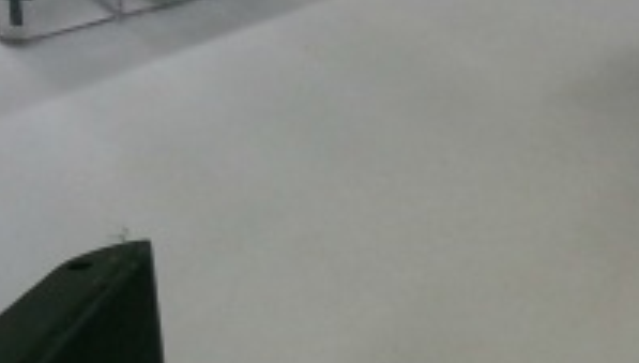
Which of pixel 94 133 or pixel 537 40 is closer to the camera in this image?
pixel 94 133

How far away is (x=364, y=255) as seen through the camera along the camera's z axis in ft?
0.687

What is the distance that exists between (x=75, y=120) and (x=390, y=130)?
0.351 feet

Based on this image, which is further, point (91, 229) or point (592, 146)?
point (592, 146)

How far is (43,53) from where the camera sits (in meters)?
0.254

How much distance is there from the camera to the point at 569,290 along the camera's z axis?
8.42 inches

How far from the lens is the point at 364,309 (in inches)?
7.65

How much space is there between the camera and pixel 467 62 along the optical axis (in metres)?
0.305

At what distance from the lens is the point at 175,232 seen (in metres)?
0.204

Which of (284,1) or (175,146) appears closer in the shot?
(175,146)

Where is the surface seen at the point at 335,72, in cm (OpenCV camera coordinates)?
(0.7, -4.3, 27.9)

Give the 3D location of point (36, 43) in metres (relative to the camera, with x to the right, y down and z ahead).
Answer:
(-0.098, -0.048, 0.258)

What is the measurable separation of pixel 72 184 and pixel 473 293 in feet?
0.401

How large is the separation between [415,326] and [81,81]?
14.0 cm

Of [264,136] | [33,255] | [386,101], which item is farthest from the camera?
[386,101]

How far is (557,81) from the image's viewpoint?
307 millimetres

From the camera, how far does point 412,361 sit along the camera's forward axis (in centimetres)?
18.4

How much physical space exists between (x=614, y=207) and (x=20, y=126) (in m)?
0.203

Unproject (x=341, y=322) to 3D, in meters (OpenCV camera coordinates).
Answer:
(0.007, 0.039, 0.190)

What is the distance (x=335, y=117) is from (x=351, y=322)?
0.302 feet

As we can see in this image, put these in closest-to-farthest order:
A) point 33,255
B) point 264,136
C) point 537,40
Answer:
point 33,255, point 264,136, point 537,40

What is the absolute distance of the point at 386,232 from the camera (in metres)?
0.219

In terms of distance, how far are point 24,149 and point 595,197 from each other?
19.4cm
